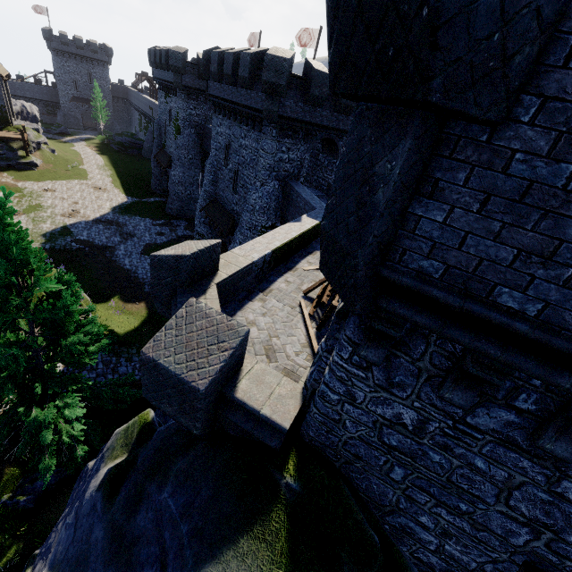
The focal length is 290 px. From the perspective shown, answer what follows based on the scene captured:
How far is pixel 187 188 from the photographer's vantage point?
1395 inches

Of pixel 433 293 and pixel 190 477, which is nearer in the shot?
pixel 433 293

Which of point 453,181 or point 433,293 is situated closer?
point 453,181

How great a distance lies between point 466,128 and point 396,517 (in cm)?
558

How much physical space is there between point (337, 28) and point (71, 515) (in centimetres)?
1142

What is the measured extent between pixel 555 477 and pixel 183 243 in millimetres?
8344

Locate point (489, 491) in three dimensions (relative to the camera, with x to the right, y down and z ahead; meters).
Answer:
(2.60, 2.63, 3.66)

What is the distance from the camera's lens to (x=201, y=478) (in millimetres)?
5102

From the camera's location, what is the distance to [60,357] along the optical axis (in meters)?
10.4

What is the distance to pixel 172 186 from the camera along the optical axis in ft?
117

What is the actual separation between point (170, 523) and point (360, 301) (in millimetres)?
5292

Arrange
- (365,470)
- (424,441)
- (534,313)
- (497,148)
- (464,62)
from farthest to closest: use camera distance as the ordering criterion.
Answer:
(365,470) → (424,441) → (534,313) → (497,148) → (464,62)

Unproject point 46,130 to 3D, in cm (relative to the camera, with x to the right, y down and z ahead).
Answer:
(-4652, -3006, 5544)

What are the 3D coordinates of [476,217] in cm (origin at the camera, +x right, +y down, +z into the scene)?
(145, -52, 218)

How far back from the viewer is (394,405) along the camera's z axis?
3809 mm

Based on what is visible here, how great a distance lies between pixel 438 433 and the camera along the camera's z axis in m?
3.67

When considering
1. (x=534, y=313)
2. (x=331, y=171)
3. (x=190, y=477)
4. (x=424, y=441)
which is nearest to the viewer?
(x=534, y=313)

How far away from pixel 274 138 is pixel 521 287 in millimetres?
19063

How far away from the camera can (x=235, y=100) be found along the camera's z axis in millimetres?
19906

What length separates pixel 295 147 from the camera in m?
19.6

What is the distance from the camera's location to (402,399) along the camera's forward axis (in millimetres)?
3711

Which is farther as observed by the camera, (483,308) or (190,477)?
(190,477)

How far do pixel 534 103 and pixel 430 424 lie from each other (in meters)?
3.50
